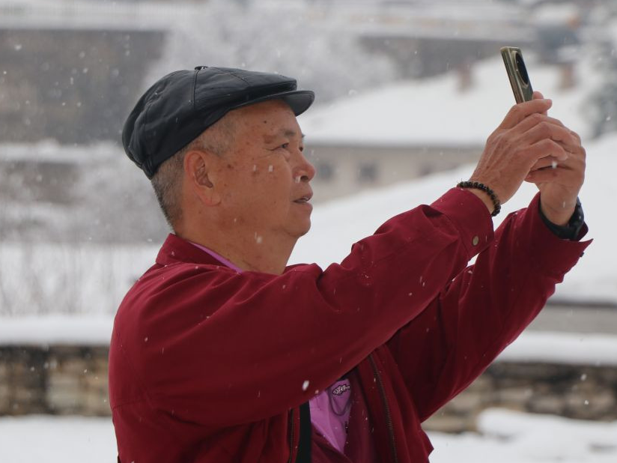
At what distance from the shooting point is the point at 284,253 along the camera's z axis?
158cm

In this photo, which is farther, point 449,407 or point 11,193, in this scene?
point 11,193

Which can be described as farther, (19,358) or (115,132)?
(115,132)

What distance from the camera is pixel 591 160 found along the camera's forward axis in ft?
49.1

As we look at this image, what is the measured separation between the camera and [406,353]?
5.69 feet

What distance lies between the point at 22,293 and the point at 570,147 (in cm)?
1943

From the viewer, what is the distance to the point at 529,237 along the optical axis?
1631 mm

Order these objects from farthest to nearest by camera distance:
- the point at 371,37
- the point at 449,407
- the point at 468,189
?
the point at 371,37, the point at 449,407, the point at 468,189

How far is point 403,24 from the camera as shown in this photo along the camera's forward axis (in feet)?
153

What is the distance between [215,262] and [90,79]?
44.1 metres

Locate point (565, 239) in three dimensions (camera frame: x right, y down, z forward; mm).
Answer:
(374, 11, 1616)

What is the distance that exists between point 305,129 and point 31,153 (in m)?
12.7

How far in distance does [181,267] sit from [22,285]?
1937 cm

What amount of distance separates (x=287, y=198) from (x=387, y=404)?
1.06 feet

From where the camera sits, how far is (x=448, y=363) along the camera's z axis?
1.71 meters

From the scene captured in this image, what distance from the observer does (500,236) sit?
66.1 inches

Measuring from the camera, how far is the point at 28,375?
7.87 m

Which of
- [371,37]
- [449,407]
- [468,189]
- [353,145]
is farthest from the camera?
[371,37]

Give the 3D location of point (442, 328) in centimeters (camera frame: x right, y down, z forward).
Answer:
(21, 15, 172)

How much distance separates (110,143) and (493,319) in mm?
38810

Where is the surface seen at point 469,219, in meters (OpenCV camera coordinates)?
(0.20, -0.02, 1.36)

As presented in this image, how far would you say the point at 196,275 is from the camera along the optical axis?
1425mm
